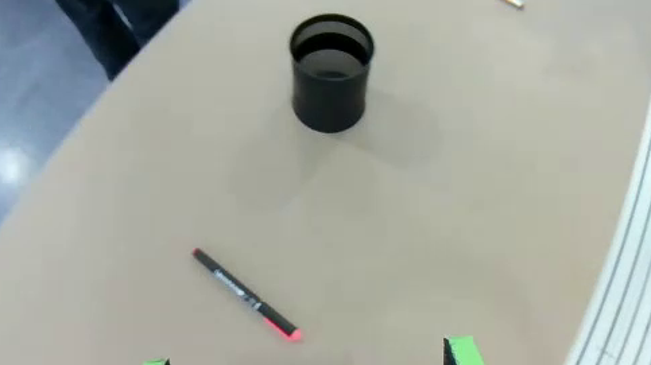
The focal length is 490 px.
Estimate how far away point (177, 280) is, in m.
0.477
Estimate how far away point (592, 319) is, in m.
0.583
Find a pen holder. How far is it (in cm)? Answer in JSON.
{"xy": [332, 47], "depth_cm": 49.0}
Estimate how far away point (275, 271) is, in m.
0.479
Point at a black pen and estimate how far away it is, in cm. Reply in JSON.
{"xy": [214, 268], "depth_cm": 47.3}
